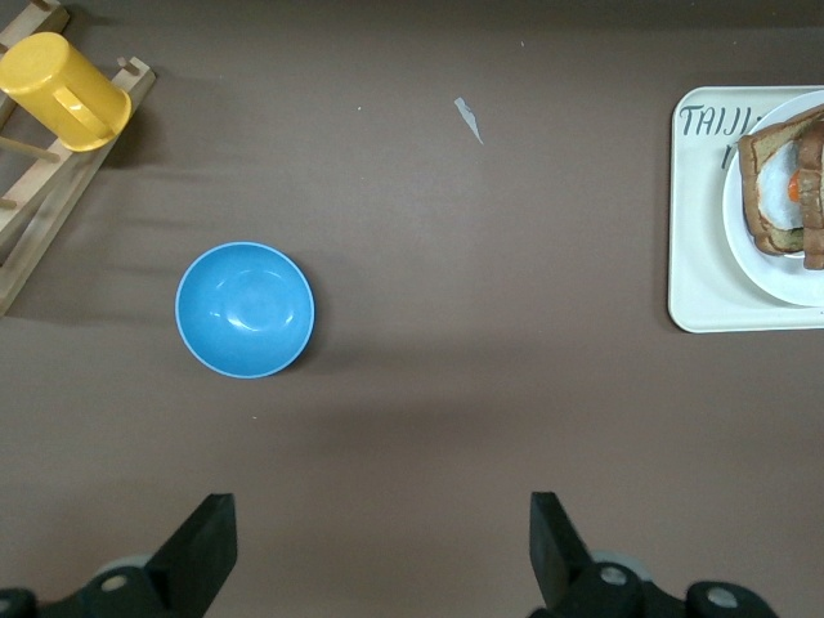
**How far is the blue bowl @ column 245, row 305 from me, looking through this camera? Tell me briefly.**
Depth: 526 mm.

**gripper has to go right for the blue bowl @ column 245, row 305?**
no

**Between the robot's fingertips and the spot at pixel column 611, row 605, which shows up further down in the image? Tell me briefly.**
The spot at pixel column 611, row 605 is further down in the image.

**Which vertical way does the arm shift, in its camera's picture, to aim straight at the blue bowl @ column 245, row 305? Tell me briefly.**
Head up to aim at the blue bowl @ column 245, row 305.

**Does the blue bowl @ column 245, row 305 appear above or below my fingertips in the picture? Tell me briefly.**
In the picture, the blue bowl @ column 245, row 305 is above the fingertips.

